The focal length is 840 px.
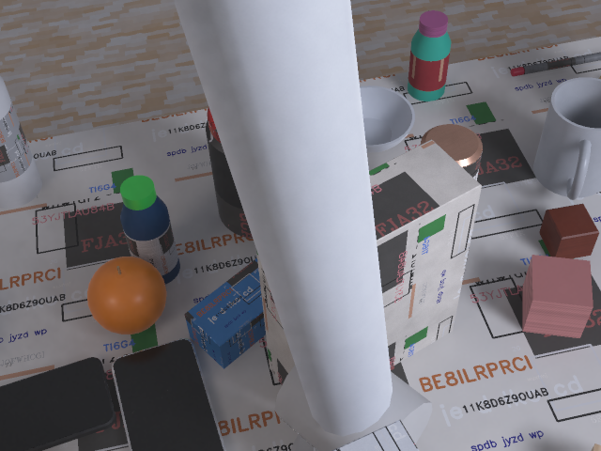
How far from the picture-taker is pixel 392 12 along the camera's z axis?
2.191 metres

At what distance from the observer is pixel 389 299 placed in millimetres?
657

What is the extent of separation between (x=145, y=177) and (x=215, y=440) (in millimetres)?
235

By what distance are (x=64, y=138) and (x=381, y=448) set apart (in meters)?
0.650

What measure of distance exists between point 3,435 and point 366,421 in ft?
1.128

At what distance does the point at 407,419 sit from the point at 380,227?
0.133 metres

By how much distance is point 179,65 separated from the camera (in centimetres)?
208.5

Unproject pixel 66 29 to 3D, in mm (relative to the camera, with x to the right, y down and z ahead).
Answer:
(-614, -513, 2193)

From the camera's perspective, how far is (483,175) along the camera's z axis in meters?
0.891

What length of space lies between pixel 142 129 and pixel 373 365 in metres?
0.556

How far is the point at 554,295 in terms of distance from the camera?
73.2 cm

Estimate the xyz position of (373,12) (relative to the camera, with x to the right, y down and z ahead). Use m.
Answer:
(0.188, -0.551, 2.194)

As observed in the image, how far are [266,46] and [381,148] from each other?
635 mm

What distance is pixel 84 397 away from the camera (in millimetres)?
726

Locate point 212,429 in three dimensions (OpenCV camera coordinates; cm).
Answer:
(-7.3, 17.1, 70.4)

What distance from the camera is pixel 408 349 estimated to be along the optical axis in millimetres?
742

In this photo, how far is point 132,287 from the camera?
734mm

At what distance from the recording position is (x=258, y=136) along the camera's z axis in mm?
296
